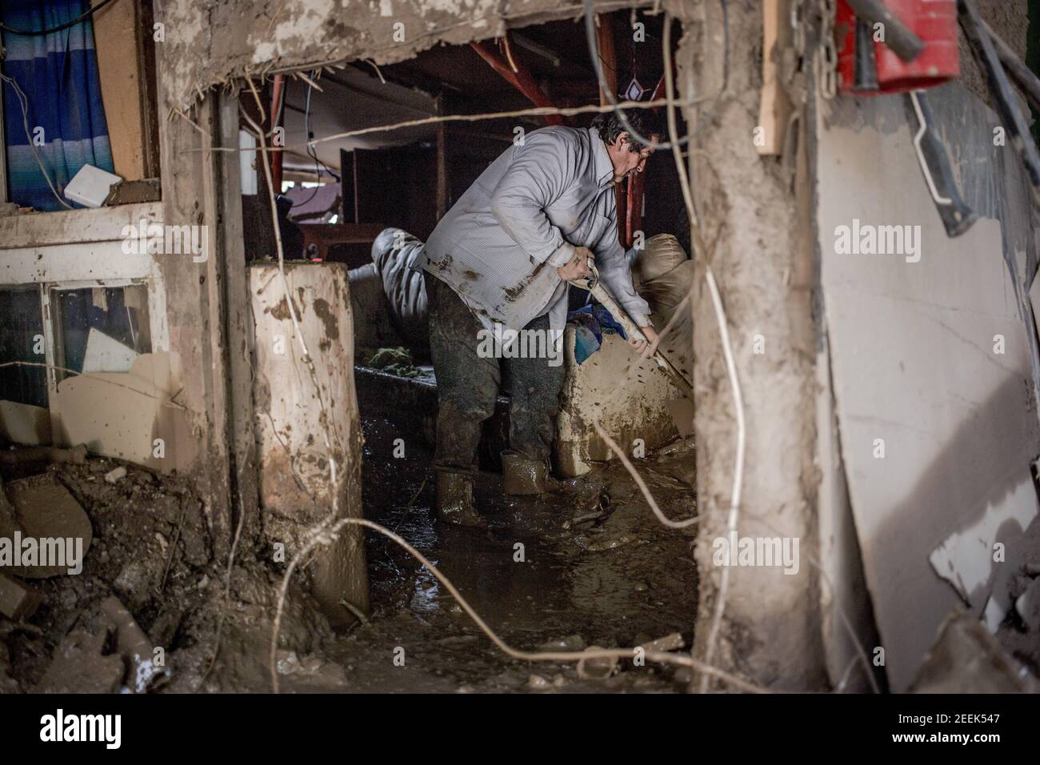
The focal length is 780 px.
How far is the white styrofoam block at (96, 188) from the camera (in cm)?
360.4
